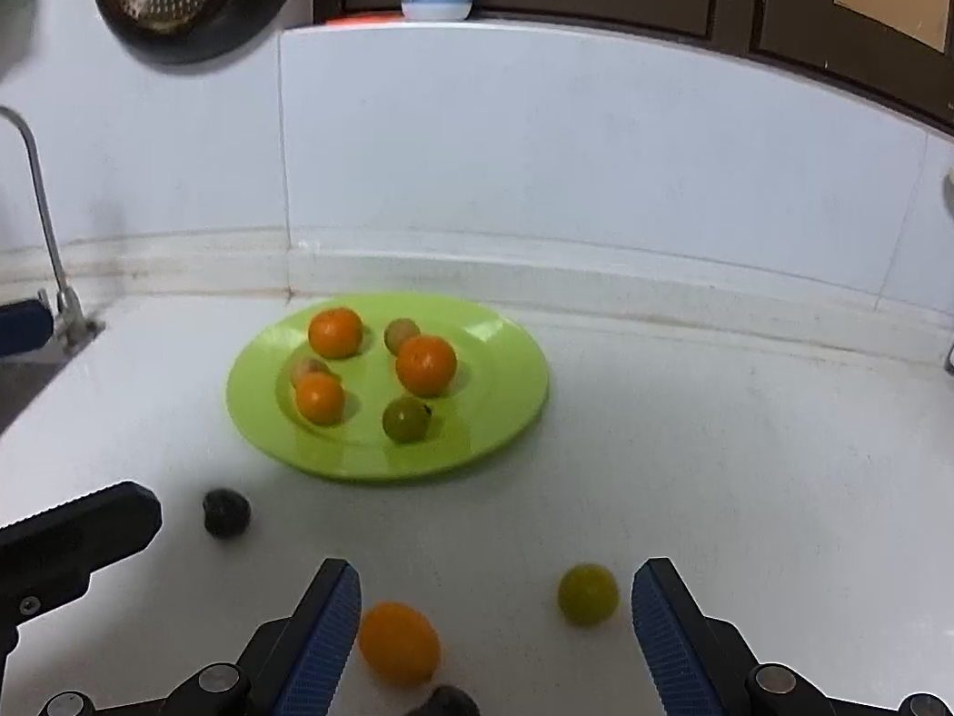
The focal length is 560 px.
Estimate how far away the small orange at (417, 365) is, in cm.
36.4
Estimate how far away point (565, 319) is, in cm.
48.4
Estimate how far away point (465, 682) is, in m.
0.221
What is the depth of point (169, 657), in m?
0.210
